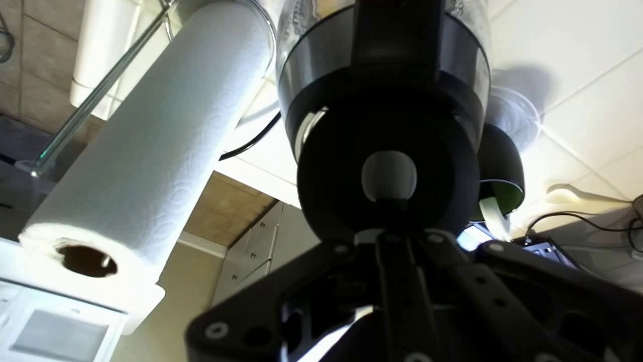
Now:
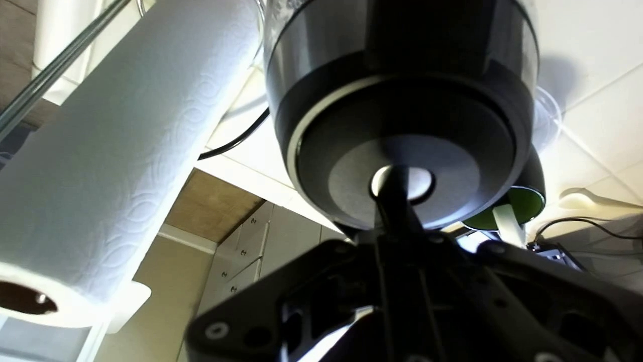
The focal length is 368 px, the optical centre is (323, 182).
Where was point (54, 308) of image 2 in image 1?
[114, 271]
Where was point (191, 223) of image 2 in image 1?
[202, 228]
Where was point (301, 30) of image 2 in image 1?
[305, 51]
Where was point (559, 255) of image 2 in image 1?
[550, 248]
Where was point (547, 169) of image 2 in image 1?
[533, 167]
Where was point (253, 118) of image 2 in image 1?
[265, 123]
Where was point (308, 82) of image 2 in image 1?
[309, 90]
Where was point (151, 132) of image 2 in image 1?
[186, 134]
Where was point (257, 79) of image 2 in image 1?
[267, 89]
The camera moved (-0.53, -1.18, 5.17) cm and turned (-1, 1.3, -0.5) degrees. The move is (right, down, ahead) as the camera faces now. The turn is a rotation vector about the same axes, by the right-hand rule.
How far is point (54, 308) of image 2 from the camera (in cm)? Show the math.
Same point in image 1: (114, 271)
Lens distortion: small
Corrected for the turn = (114, 271) rotated by (1, -1.3, 0.5) degrees = (103, 263)
Parallax in x = 103 - 54 = 49 px
Pixels from centre = 103 - 323 = -220 px
Depth = (focal length * move right - pixels from centre * move ahead) / parallax = (368 * (-0.53) - (-220) * 5.17) / 49 = (-195.04 - (-1137.4)) / 49 = 942.36 / 49 = 19.2 cm
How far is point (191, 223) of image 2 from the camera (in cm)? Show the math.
Same point in image 1: (202, 228)
Lens distortion: small
Corrected for the turn = (202, 228) rotated by (1, -1.3, 0.5) degrees = (193, 221)
Parallax in x = 193 - 191 = 2 px, too small to triangulate
Estimated depth ≈ 229.0 cm
